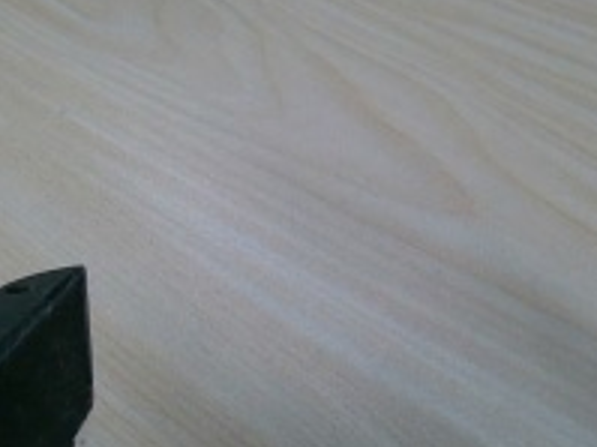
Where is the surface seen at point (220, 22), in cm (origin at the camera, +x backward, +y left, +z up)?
(-19.9, 2.4, 6.0)

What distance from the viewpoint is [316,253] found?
0.153 m

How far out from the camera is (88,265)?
0.153 meters

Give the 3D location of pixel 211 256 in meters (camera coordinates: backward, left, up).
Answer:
(-0.153, 0.021, -0.008)

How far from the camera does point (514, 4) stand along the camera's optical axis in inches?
7.88

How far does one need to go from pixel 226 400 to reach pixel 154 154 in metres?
0.070

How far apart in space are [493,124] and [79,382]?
127mm

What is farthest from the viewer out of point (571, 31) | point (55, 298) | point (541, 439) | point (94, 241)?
point (571, 31)

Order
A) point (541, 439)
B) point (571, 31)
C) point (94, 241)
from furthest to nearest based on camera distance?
point (571, 31)
point (94, 241)
point (541, 439)

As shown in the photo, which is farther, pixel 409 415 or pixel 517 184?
pixel 517 184

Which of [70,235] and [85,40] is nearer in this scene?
[70,235]

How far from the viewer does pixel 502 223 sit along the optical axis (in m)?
0.157

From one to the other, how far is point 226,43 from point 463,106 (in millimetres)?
71

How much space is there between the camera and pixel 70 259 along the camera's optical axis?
0.154 m

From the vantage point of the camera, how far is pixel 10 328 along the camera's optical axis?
74 millimetres

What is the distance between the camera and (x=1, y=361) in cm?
6.9

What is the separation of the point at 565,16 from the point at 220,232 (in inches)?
4.87

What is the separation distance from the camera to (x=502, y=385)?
135mm

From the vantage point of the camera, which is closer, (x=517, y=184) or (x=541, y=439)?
(x=541, y=439)

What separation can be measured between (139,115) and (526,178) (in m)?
0.103

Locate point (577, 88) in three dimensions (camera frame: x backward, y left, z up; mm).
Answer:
(-181, -76, 37)

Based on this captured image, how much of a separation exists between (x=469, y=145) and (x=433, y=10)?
0.053 meters

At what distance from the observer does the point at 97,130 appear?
0.176 m
